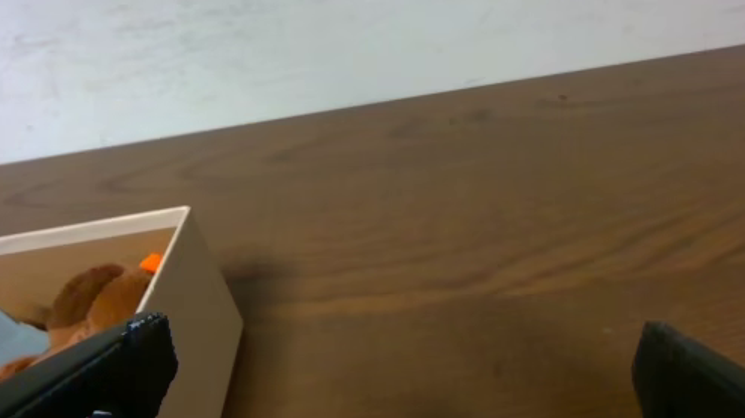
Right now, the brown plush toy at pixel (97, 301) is 211 mm from the gripper tips.
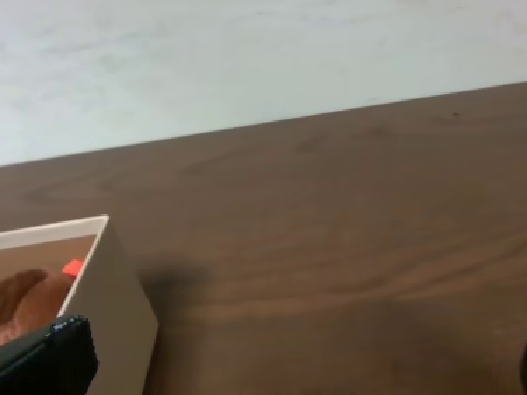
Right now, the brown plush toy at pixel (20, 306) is 215 mm from the gripper tips.
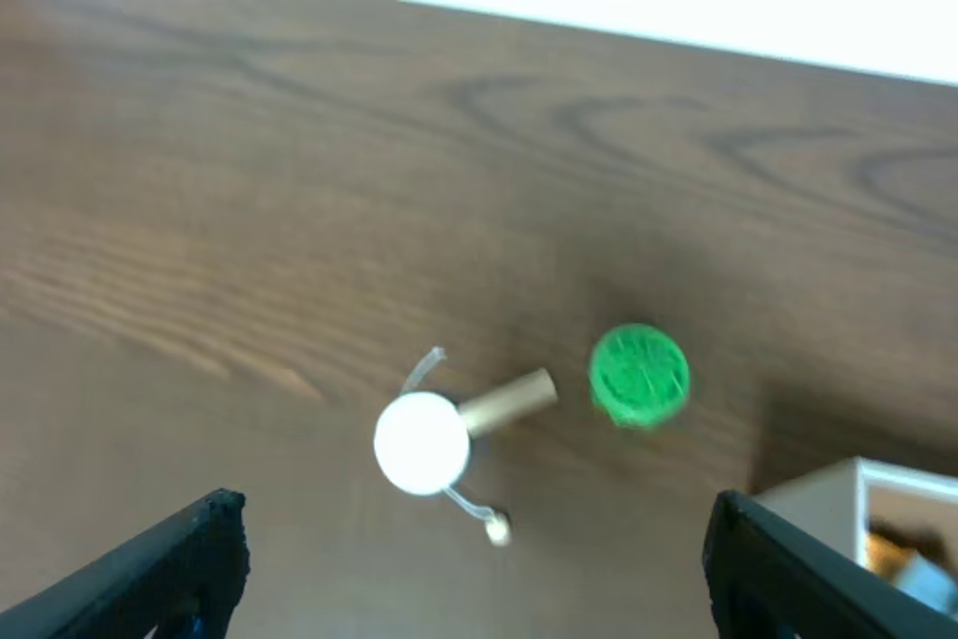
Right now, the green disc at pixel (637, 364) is 232 mm from the gripper tips.
